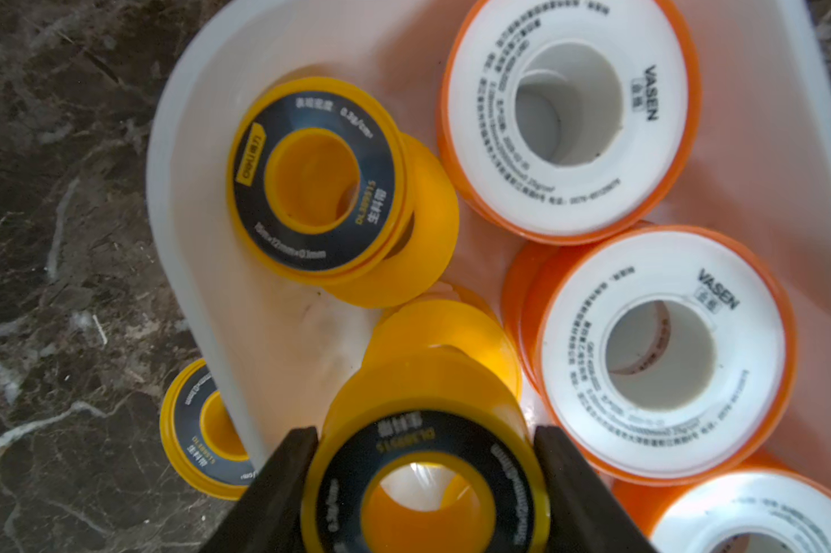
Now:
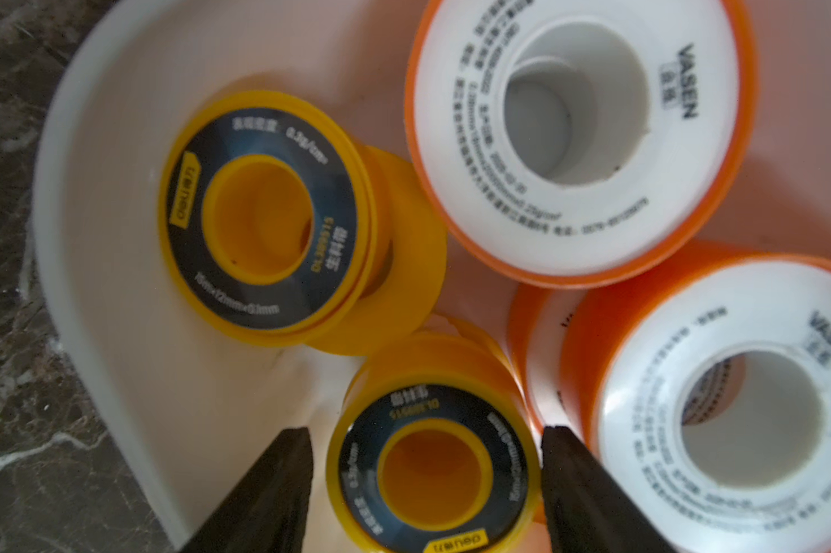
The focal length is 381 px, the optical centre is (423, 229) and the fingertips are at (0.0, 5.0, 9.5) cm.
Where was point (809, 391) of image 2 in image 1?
[706, 332]
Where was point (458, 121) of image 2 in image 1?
[480, 110]
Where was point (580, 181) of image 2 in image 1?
[570, 163]
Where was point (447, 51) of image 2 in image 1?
[475, 56]
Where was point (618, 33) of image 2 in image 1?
[602, 53]
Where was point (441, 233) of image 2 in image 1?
[454, 205]
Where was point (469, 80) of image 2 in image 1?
[490, 80]
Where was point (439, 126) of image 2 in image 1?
[466, 113]
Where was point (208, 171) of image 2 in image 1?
[272, 140]
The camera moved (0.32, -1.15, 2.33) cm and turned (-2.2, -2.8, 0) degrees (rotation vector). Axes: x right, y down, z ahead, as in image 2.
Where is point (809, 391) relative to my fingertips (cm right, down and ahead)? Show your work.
Same point in image 1: (706, 332)
Lens distortion: small
Without the rotation = (706, 332) rotated by (2.2, 2.8, 0) degrees = (733, 320)
Shift in x = 733 - 809 = -76 px
Pixels from centre = 733 - 423 = 310 px
Depth = (focal length × move right - pixels from centre × move ahead) / shift = (381 × 0.32 - 310 × 2.33) / (-76) = (121.92 - 722.3) / (-76) = -600.38 / (-76) = 7.9 cm
Right of the camera ≈ 8.0 cm
Down from the camera ≈ 3.2 cm
Offset = (right, down, depth) - fingertips = (8.0, 3.2, 7.9) - (0.0, 5.0, 9.5) = (8.0, -1.8, -1.6) cm
If I closed now, would that point be between the fingertips? no
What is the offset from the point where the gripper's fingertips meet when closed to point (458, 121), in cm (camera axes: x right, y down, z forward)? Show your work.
Same point in image 1: (480, 110)
Lens distortion: small, but non-square pixels can throw off triangulation
Estimated depth ≈ 7.8 cm
Right of the camera = (x - centre x) × depth / focal length = (458 - 423) × 7.8 / 381 = 0.7 cm
Down from the camera = (y - centre y) × depth / focal length = (121 - 229) × 7.8 / 381 = -2.2 cm
Offset = (right, down, depth) - fingertips = (0.7, -2.2, 7.8) - (0.0, 5.0, 9.5) = (0.7, -7.2, -1.7) cm
If I closed now, would that point be between the fingertips? no
